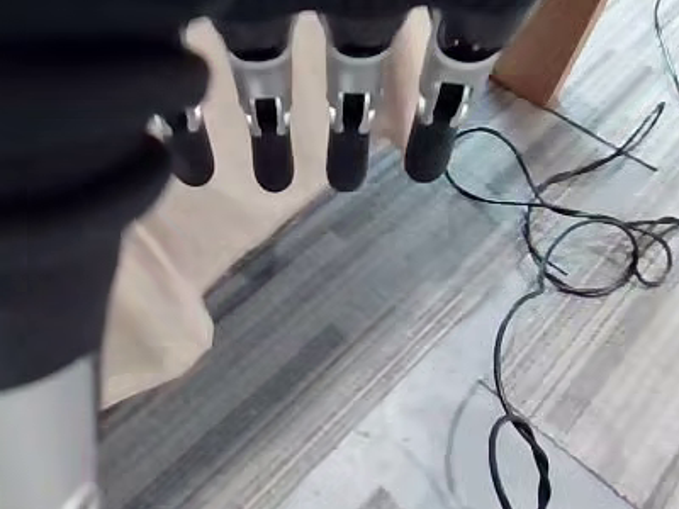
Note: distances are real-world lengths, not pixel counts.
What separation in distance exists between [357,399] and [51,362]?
0.619 meters

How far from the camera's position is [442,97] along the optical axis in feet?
0.450

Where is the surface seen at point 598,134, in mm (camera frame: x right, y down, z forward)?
(437, -200, 917)

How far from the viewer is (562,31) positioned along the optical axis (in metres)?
0.849

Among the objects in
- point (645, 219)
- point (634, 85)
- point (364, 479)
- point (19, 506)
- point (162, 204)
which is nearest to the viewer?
point (19, 506)

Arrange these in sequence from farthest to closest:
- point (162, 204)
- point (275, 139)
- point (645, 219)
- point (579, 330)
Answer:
1. point (645, 219)
2. point (579, 330)
3. point (162, 204)
4. point (275, 139)

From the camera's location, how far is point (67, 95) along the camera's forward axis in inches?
2.20

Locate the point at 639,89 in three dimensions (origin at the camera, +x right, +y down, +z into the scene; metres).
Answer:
(0.535, -0.293, 0.976)

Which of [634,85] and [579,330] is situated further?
[634,85]

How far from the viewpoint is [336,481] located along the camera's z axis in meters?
0.611

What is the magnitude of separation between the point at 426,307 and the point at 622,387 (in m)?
0.271

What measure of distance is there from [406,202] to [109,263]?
77.5 cm

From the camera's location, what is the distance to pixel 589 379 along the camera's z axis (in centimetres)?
68.7

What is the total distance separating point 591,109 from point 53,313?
3.381 feet

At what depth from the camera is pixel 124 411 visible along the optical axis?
0.646 metres

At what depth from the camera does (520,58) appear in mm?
921

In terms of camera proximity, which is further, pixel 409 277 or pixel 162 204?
pixel 409 277

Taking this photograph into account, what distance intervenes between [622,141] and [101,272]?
0.997 m

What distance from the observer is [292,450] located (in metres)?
0.628

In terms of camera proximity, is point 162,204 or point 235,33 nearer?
point 235,33

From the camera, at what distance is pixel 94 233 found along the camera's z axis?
0.216ft

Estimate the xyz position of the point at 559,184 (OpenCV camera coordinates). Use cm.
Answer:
(35.1, -11.1, 85.9)

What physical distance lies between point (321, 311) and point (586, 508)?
0.402 m
